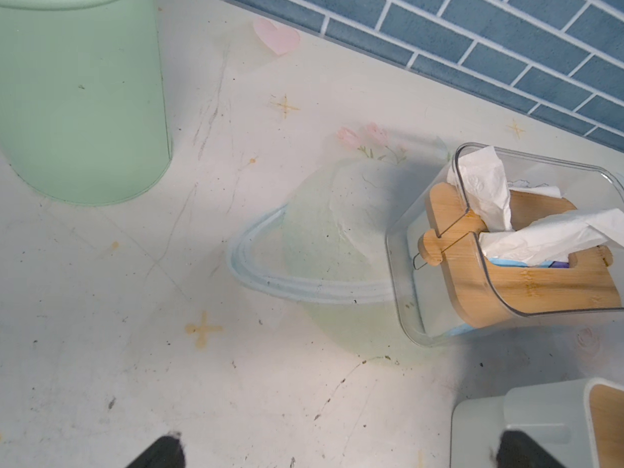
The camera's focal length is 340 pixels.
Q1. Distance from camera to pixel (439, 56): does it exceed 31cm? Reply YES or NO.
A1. YES.

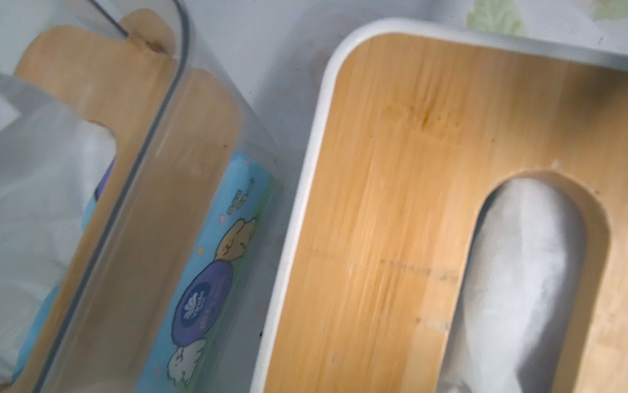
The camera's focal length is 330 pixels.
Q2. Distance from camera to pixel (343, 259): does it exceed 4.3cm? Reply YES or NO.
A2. YES.

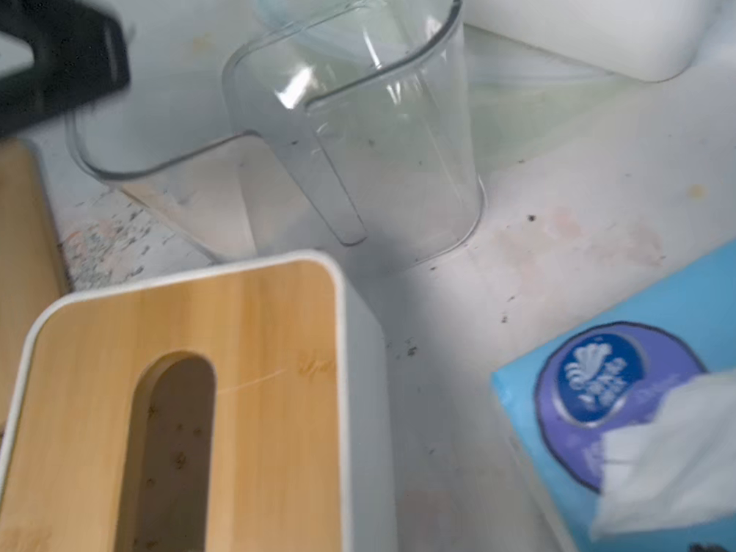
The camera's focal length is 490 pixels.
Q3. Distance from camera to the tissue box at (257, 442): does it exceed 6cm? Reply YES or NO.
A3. YES.

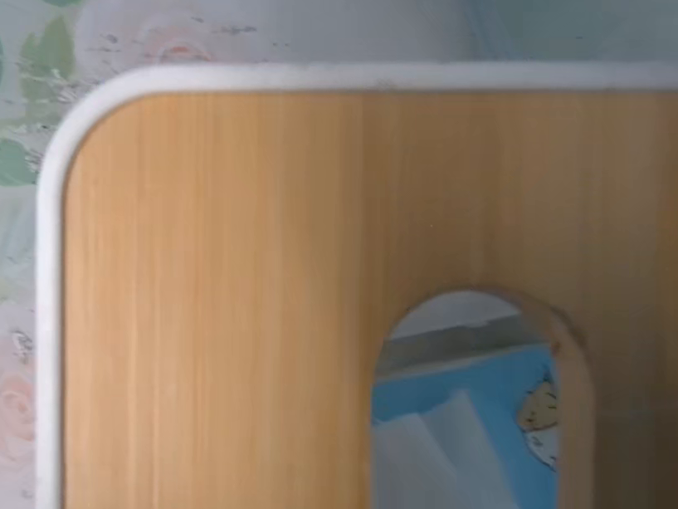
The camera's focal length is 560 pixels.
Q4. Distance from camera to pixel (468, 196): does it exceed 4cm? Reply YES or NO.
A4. YES.

